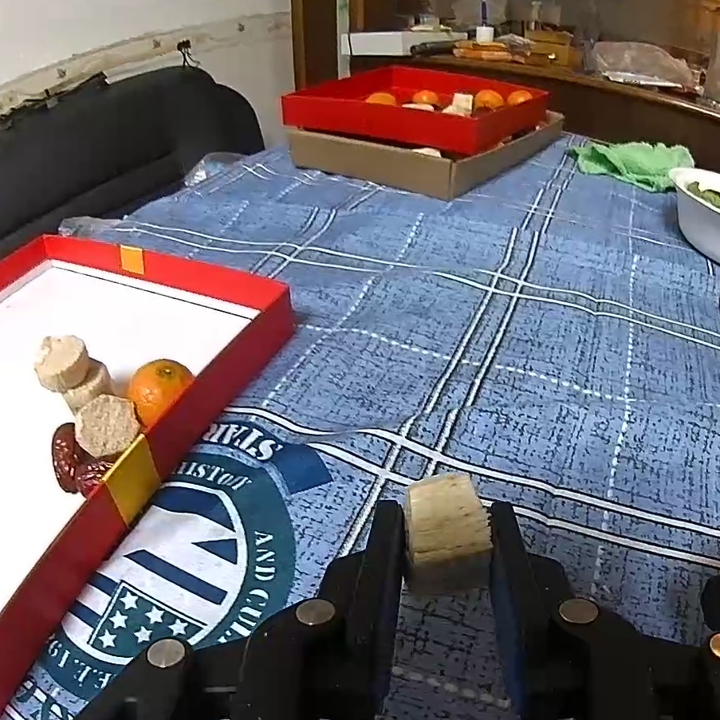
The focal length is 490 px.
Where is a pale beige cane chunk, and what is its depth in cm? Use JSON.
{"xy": [447, 532], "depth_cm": 10.3}
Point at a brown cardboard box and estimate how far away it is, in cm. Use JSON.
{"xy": [422, 158], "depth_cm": 39.2}
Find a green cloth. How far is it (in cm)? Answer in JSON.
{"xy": [631, 158], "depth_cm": 48.5}
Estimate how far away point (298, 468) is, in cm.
18.4
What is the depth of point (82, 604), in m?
0.134
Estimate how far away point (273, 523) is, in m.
0.170
